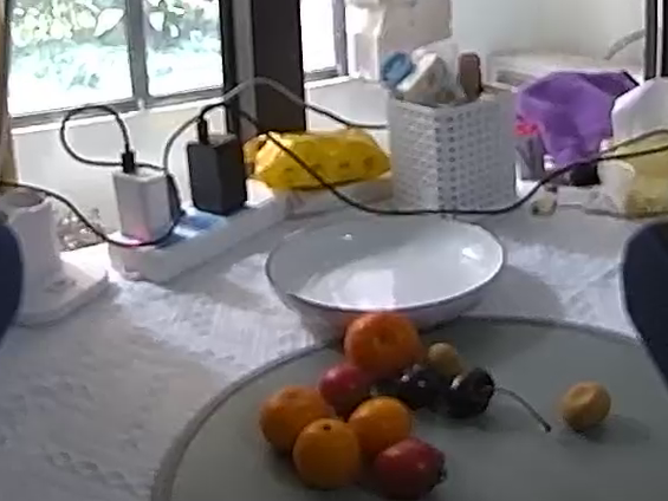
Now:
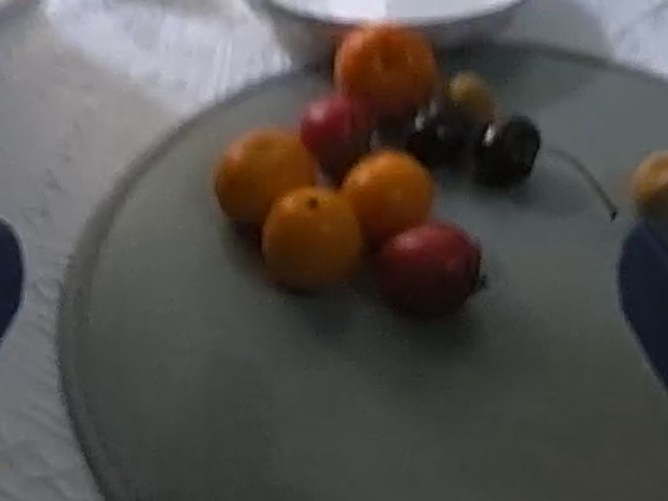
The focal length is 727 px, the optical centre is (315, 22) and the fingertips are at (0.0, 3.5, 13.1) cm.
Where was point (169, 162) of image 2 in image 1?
[225, 411]
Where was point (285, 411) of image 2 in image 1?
out of view
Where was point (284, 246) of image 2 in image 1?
[308, 457]
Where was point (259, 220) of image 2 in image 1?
[291, 444]
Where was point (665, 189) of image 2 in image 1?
[582, 409]
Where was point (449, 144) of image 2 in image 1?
[428, 392]
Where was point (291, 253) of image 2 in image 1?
[312, 461]
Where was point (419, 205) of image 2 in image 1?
[401, 429]
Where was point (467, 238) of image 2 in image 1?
[434, 448]
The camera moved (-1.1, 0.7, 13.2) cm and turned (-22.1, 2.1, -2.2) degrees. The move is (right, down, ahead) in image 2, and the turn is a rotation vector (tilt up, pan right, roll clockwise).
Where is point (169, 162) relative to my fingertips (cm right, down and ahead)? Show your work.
Match in image 1: (225, 411)
Lens distortion: too large to triangulate
Depth by eye ≈ 30.1 cm
Right of the camera ≈ -6.2 cm
Down from the camera ≈ 5.9 cm
Offset = (right, down, depth) − fingertips = (-6.2, 5.9, 30.1) − (0.0, 3.5, 13.1) = (-6.2, 2.4, 17.0) cm
Would closing now pinch that exact spot? no
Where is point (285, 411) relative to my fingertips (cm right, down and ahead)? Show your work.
Match in image 1: out of view, so can't triangulate
Depth by eye ≈ 19.5 cm
Right of the camera ≈ -0.9 cm
Down from the camera ≈ 11.7 cm
Offset = (right, down, depth) − fingertips = (-0.9, 11.7, 19.5) − (0.0, 3.5, 13.1) = (-0.9, 8.2, 6.4) cm
Would closing now pinch that exact spot? no
